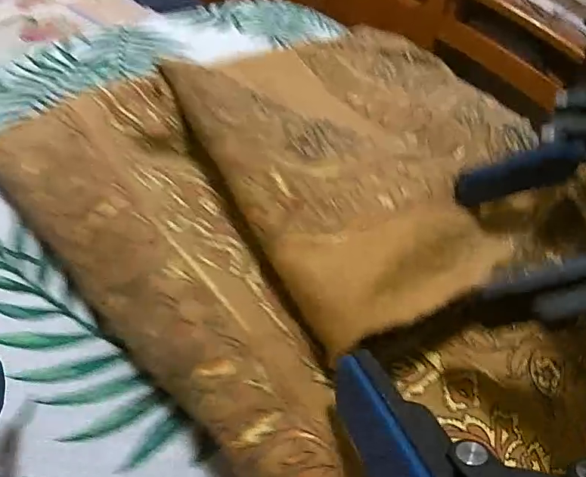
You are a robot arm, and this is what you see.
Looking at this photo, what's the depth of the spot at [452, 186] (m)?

0.224 meters.

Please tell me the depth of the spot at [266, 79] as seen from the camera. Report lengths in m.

I'd say 0.259 meters.

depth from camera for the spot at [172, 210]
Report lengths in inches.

It's 6.5 inches away.

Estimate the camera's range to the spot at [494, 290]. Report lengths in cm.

16.9 centimeters, roughly.

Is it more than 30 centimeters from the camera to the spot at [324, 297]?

Nope

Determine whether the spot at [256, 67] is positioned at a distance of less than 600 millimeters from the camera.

Yep

